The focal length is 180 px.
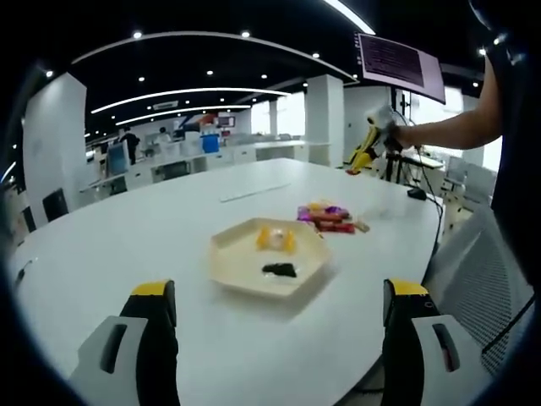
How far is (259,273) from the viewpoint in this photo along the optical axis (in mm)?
274

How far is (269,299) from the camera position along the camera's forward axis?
23.1cm

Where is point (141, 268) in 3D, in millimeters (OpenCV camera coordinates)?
(-273, 126, 264)

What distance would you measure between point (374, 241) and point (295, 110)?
220.78 inches

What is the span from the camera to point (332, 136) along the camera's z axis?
4156 mm

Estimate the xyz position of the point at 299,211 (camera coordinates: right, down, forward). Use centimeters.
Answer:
(5.7, 1.4, 47.4)

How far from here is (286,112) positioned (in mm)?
5194

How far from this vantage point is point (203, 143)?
234.8cm

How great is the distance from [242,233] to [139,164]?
2483 mm

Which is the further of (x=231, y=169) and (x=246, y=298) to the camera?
(x=231, y=169)

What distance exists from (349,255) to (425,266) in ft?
0.555

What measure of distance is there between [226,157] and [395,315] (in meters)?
2.630

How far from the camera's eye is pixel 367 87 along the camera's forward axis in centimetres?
375.7

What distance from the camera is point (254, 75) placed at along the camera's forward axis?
3.994 m

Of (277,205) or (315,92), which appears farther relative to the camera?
(315,92)

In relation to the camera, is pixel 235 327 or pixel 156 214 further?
pixel 156 214

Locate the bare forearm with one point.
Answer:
(452, 131)

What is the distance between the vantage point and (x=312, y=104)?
13.711ft
